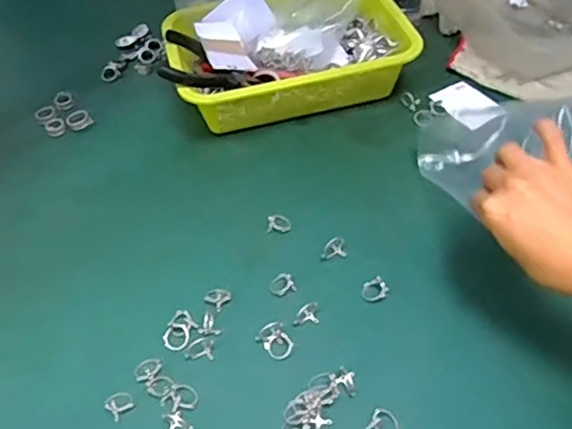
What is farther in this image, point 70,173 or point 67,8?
point 67,8

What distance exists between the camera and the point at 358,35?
27.54 inches

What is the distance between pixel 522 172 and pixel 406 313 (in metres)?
0.149

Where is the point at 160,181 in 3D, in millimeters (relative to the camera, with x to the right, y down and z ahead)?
(-139, -36, 658)

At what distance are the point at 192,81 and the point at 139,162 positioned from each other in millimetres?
113

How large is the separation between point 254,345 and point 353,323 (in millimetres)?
84

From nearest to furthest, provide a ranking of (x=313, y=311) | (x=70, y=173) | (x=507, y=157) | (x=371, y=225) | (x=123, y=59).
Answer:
1. (x=507, y=157)
2. (x=313, y=311)
3. (x=371, y=225)
4. (x=70, y=173)
5. (x=123, y=59)

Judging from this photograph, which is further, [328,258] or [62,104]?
[62,104]

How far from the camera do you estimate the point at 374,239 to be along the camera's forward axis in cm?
57.8

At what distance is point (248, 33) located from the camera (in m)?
0.728

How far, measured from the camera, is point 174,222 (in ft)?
2.044

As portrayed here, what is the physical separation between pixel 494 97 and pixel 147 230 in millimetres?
419

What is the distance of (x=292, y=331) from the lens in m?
0.503

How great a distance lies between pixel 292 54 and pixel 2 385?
1.515 feet

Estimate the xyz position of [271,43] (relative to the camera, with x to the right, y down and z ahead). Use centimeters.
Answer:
(-1.9, -20.5, 72.7)

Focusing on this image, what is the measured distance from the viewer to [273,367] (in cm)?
48.2

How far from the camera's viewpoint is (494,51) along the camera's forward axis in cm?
77.6

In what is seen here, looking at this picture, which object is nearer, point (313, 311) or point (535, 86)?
point (313, 311)

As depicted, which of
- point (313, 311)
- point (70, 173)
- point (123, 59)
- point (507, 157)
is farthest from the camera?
point (123, 59)

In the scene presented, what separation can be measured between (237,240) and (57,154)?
0.820 feet

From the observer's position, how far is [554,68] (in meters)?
0.748

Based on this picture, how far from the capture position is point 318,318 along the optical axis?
0.511 metres

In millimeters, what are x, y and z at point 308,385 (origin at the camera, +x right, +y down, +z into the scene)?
(16, 132, 470)
